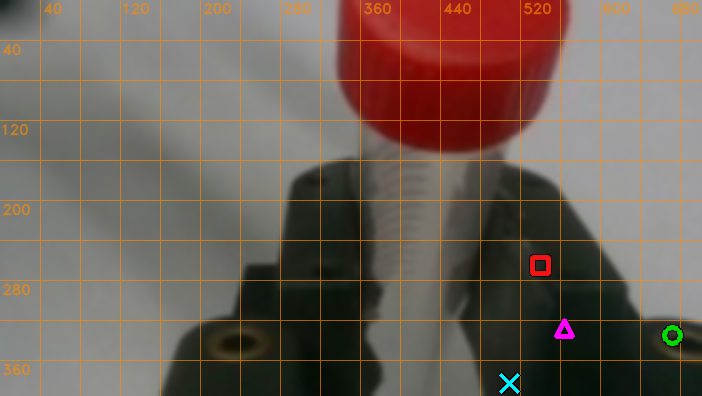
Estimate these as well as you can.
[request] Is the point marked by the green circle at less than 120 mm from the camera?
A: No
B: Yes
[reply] B
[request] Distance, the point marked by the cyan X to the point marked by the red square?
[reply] 15 mm
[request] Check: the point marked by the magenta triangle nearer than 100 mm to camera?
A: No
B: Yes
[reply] B
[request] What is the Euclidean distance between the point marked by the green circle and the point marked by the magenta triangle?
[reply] 10 mm
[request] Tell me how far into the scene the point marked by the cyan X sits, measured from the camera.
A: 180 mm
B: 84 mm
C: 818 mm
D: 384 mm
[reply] B
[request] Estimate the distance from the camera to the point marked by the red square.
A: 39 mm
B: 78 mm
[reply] B
